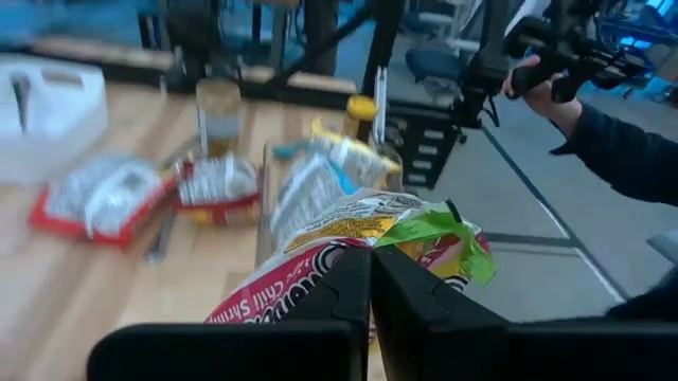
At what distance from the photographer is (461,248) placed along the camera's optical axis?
0.407 feet

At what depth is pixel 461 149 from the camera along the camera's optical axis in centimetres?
276.7

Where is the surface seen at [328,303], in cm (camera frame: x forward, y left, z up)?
(6.5, 0.2, -2.1)

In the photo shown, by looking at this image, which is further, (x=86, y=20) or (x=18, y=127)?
(x=86, y=20)

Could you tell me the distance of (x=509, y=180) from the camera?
2505 millimetres

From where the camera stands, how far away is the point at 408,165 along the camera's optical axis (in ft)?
2.819

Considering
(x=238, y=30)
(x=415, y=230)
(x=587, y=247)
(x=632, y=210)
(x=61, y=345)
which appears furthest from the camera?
(x=238, y=30)

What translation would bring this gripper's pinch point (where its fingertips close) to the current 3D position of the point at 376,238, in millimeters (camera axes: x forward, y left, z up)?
(-4, -1, 5)

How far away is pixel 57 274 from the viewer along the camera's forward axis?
1.118ft

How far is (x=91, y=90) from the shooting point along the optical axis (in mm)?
529

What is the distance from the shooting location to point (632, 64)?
46.7 cm

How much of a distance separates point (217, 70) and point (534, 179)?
2.536 meters

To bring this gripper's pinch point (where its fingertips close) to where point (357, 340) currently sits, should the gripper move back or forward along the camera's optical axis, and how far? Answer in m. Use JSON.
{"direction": "back", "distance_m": 0.073}

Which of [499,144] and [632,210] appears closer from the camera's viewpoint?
[632,210]

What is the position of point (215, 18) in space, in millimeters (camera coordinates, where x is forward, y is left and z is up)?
(643, 237, 331)

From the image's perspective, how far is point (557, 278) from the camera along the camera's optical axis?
178.3 cm

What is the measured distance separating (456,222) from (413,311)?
0.219ft

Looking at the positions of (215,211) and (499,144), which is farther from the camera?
(499,144)

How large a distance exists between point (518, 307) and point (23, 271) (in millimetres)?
1745

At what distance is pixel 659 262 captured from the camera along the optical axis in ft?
6.732

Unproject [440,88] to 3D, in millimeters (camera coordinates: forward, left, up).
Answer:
(2391, -692, 736)

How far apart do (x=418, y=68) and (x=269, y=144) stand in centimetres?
202.5

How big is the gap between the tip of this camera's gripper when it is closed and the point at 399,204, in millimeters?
23

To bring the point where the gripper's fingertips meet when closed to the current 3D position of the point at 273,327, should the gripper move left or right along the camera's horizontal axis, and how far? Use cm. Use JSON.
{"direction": "left", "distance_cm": 1.7}

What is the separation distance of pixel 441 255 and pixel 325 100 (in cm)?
67.9

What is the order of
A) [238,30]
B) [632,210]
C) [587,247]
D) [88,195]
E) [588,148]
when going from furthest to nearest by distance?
[238,30] > [632,210] > [587,247] > [588,148] > [88,195]

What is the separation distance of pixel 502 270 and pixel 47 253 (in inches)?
72.29
